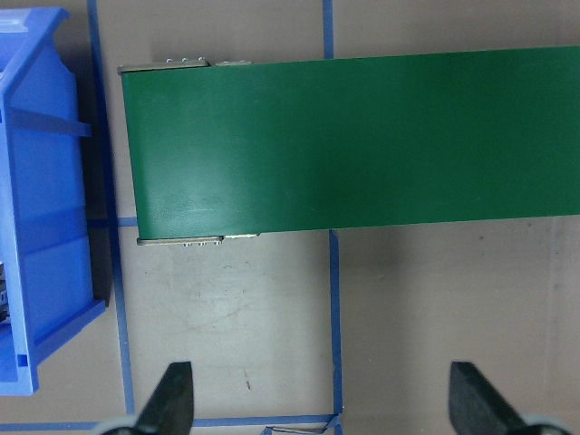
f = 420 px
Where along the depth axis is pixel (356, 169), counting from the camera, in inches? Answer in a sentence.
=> The camera sees pixel (356, 169) at a depth of 14.9 inches.
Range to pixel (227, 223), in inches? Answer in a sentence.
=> Pixel (227, 223) appears at a camera distance of 15.2 inches.
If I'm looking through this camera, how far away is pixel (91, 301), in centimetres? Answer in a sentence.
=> The range from the camera to pixel (91, 301) is 45.6 centimetres.
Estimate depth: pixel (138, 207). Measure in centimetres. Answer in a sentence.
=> Relative to the camera, pixel (138, 207) sits at a depth of 38.5 centimetres.
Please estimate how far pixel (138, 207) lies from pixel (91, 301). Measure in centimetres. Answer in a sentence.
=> Going straight from pixel (138, 207) to pixel (91, 301) covers 14.5 centimetres.
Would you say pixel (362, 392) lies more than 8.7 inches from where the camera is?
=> yes
